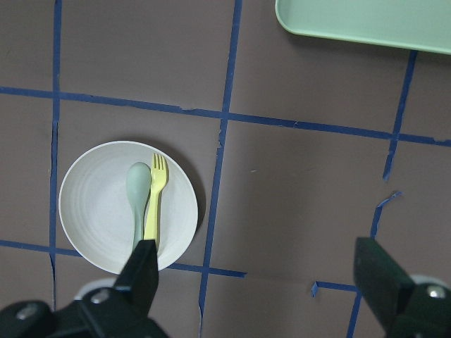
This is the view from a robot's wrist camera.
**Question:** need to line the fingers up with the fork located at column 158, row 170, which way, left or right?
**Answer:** left

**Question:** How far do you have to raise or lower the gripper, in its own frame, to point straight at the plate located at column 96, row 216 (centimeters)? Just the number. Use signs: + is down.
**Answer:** 10.2

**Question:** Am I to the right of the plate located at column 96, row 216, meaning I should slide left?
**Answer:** Yes

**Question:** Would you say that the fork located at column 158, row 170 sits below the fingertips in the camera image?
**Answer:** No

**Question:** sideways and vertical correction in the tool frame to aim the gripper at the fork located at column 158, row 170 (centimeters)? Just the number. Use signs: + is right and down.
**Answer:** -12.1, 2.9

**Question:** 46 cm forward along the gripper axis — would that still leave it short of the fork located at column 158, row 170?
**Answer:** No

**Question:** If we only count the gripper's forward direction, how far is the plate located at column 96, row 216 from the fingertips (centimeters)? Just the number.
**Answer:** 31.5

